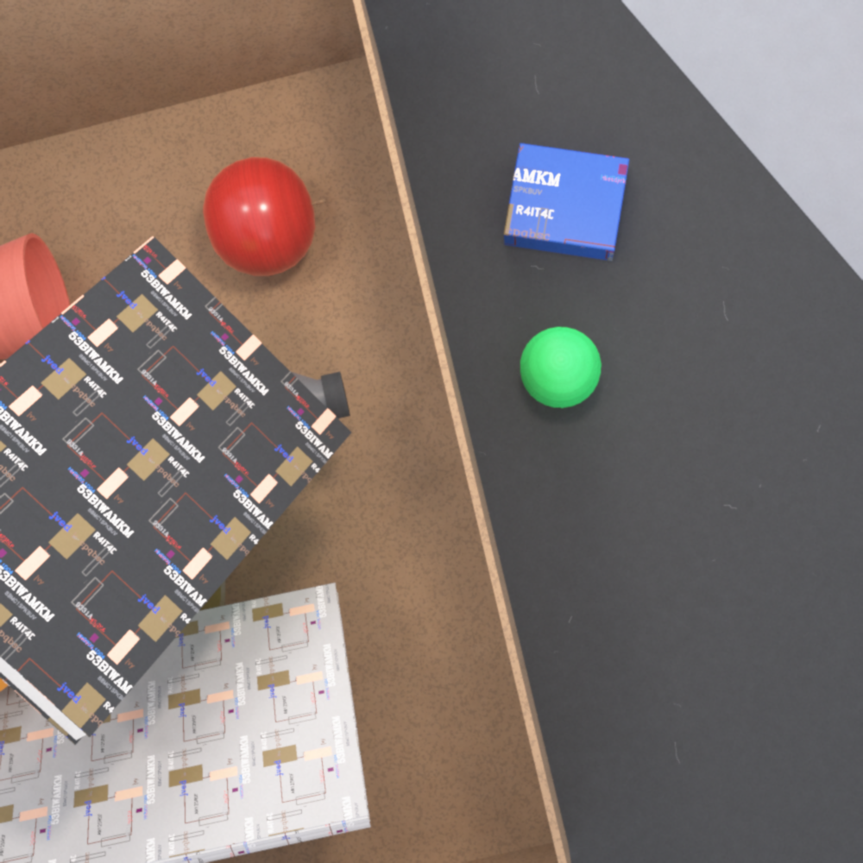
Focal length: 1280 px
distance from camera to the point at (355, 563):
920 mm
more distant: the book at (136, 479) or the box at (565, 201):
the box
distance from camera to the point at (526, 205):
925 mm
